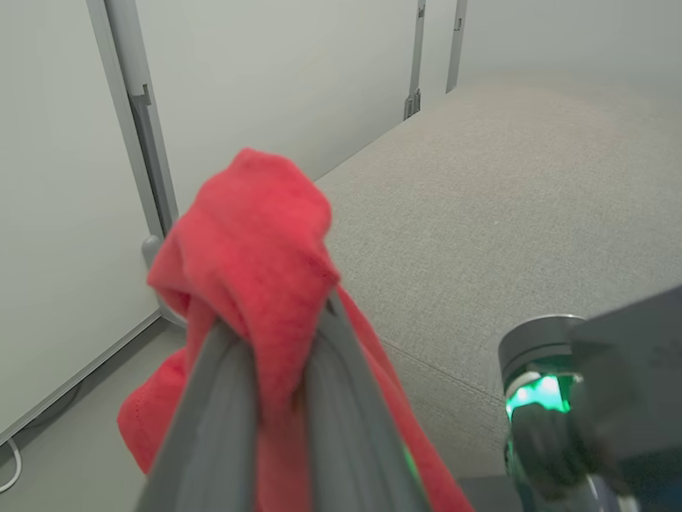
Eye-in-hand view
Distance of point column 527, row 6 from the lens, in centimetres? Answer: 119.7cm.
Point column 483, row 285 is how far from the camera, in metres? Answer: 0.466m.
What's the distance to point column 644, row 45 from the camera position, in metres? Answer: 1.115m.
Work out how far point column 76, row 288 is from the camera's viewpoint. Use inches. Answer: 25.8in.
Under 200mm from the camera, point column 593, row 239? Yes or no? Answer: No.
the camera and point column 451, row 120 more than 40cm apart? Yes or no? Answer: Yes.
